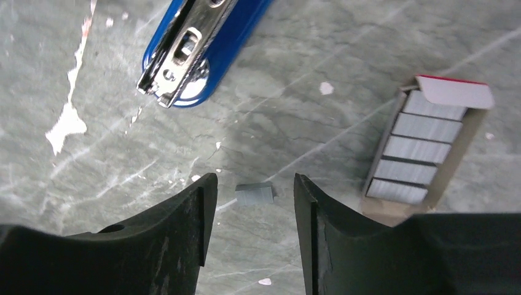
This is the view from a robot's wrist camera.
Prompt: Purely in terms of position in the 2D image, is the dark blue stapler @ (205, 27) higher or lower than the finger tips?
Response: In the 2D image, the dark blue stapler @ (205, 27) appears higher than the finger tips.

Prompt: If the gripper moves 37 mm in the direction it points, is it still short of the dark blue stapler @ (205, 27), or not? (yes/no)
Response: no

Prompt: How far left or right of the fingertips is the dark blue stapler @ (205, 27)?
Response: 1.7 cm to the left to line up with the dark blue stapler @ (205, 27).

